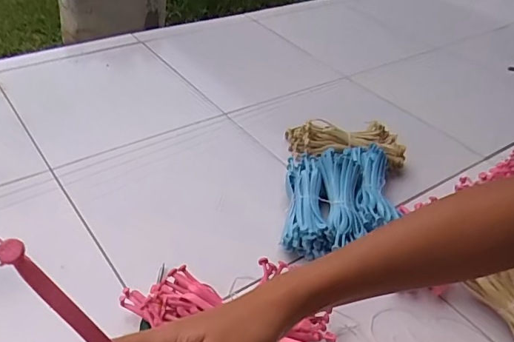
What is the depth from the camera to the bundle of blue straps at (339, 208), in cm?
78.9
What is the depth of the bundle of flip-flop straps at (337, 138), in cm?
91.3
